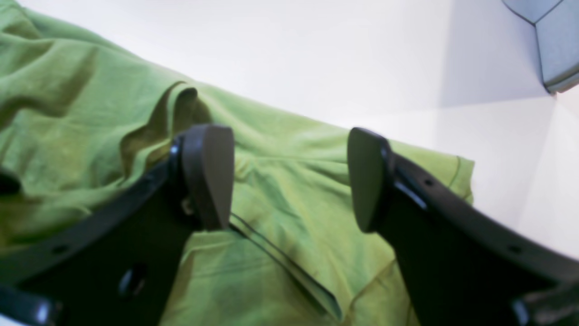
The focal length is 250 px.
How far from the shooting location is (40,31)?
17.1 cm

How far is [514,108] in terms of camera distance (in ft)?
0.825

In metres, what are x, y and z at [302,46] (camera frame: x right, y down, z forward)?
(0.011, -0.103, 0.220)

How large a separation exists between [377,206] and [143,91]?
0.165 metres

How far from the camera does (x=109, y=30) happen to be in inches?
7.40

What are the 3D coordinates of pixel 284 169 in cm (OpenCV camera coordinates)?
(-0.4, 0.5, 18.7)

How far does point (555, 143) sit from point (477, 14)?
16.3cm

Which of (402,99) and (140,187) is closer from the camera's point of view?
(140,187)

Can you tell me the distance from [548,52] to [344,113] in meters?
0.272

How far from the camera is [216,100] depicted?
190mm

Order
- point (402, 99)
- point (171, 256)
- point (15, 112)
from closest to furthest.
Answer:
point (171, 256), point (15, 112), point (402, 99)

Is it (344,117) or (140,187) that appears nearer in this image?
(140,187)

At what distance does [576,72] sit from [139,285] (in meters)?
0.401

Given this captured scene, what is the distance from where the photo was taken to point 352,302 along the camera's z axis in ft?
0.559

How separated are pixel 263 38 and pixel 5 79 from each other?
178 mm

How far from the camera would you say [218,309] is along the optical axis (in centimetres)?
15.2

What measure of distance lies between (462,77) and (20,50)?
36.5cm

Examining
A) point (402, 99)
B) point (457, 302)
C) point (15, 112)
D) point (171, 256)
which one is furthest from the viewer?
point (402, 99)

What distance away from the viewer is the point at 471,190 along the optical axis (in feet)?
0.691

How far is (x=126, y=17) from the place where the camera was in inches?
7.62

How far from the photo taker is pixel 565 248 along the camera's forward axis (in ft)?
0.719

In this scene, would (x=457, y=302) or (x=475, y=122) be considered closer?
(x=457, y=302)

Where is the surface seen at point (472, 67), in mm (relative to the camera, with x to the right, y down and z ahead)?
(190, -99, 255)
